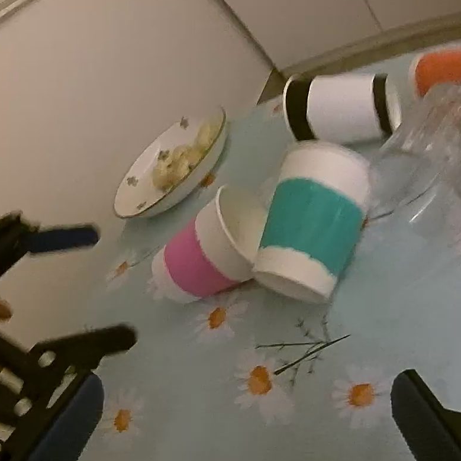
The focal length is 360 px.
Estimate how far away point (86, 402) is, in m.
0.098
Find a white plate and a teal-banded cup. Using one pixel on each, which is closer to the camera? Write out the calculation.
White plate: pixel (137, 196), depth ≈ 51.2 cm
Teal-banded cup: pixel (322, 193), depth ≈ 21.7 cm
Compare the depths: 21.7 < 51.2
Closer: teal-banded cup
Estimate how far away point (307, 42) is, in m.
1.273
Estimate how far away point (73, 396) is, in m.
0.093
